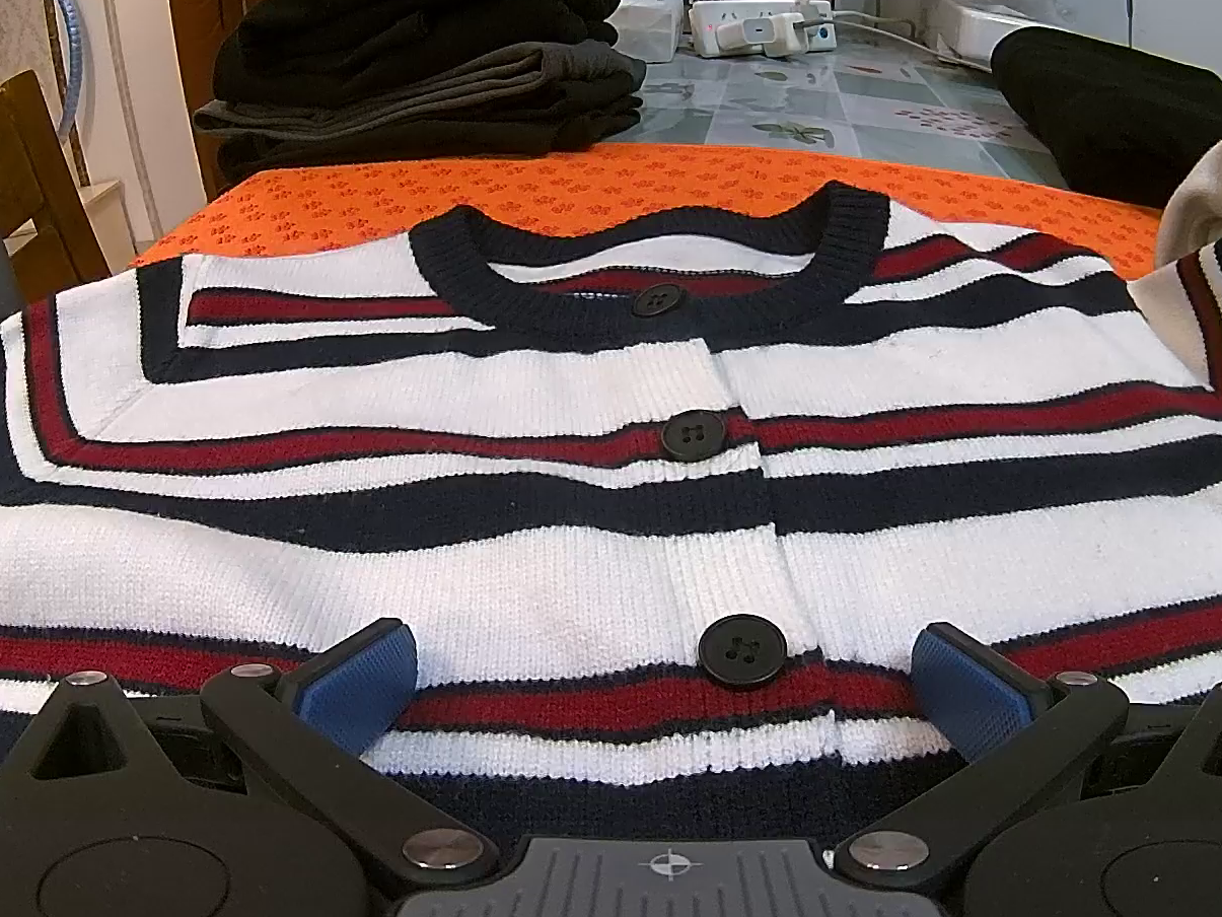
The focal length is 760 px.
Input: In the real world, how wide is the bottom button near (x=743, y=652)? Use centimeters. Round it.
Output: approx. 2cm
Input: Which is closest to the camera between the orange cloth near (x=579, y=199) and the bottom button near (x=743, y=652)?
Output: the bottom button
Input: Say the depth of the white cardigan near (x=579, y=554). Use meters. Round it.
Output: approx. 0.17m
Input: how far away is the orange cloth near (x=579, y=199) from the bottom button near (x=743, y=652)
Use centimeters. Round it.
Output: approx. 28cm
